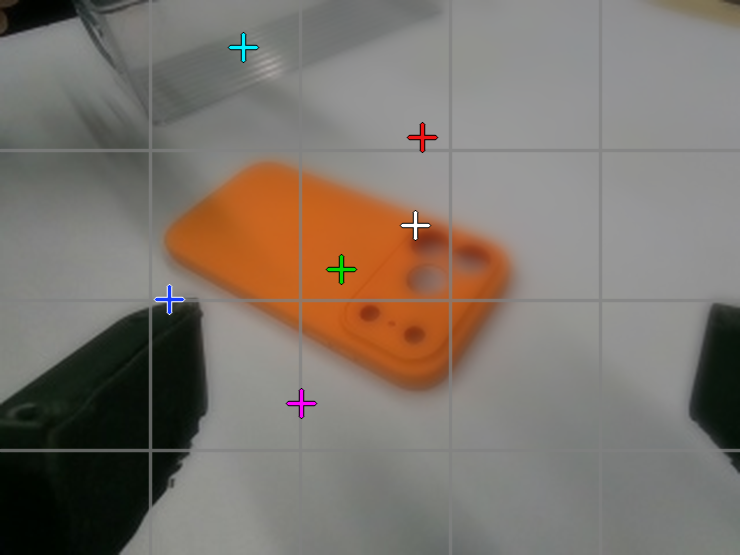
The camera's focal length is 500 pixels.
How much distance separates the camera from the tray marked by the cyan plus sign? 40.7 centimetres or so.
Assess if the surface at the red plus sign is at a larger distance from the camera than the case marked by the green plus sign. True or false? true
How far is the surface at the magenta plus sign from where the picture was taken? The depth is 18.8 centimetres.
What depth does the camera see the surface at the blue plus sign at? Maybe 23.1 centimetres.
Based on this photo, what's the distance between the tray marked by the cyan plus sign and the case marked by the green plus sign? Close to 27.9 centimetres.
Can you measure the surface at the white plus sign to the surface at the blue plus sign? Looks like 11.5 centimetres.
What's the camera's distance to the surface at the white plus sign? The camera is 22.5 centimetres from the surface at the white plus sign.
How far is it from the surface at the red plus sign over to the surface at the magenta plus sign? About 17.6 centimetres, straight-line.
